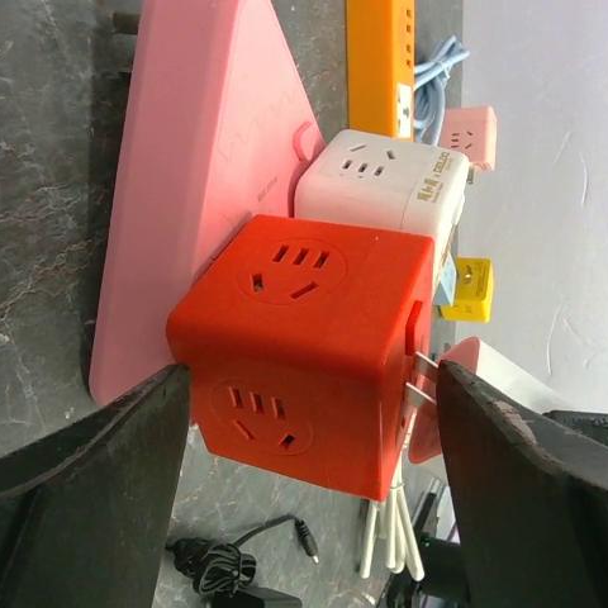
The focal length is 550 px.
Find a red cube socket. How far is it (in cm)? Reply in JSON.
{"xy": [299, 323], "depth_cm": 13.3}
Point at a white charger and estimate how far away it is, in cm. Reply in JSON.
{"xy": [381, 183], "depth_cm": 19.6}
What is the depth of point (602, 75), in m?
0.70
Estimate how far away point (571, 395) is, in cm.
81.7
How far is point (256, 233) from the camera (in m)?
0.16
